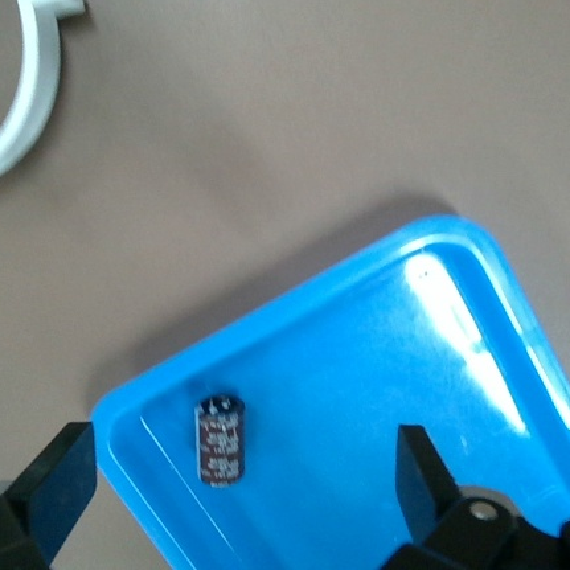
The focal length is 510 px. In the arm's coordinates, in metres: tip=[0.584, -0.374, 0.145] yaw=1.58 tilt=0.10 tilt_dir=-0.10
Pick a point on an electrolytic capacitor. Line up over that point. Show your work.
Electrolytic capacitor: at (225, 438)
Going straight down, the gripper lands at: (261, 329)
Offset right in the picture ≈ -0.024 m
Offset up in the picture ≈ -0.066 m
Picture right, in the arm's axes = (cos(yaw), sin(yaw)) = (cos(1.58), sin(1.58)) = (-0.009, 1.000)
Picture up, in the arm's axes = (-sin(yaw), cos(yaw)) = (-1.000, -0.009)
Move = offset right × picture right + offset up × picture up = -0.024 × (-0.009, 1.000) + (-0.066) × (-1.000, -0.009) = (0.066, -0.023) m
Goal = tip + move = (0.584, -0.374) + (0.066, -0.023) = (0.650, -0.397) m
Distance to move = √(0.066² + (-0.023)²) = 0.070 m
Already lined up (within 0.02 m)? 0.070 ≥ 0.02, so no
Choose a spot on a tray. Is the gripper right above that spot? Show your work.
Tray: at (487, 370)
Going straight down, the gripper lands at: (261, 329)
Offset right in the picture ≈ 0.137 m
Offset up in the picture ≈ -0.038 m
Picture right, in the arm's axes = (cos(yaw), sin(yaw)) = (cos(1.58), sin(1.58)) = (-0.009, 1.000)
Picture up, in the arm's axes = (-sin(yaw), cos(yaw)) = (-1.000, -0.009)
Move = offset right × picture right + offset up × picture up = 0.137 × (-0.009, 1.000) + (-0.038) × (-1.000, -0.009) = (0.037, 0.137) m
Goal = tip + move = (0.584, -0.374) + (0.037, 0.137) = (0.621, -0.237) m
Distance to move = √(0.037² + 0.137²) = 0.142 m
Lined up (within 0.02 m)? 0.142 ≥ 0.02, so no
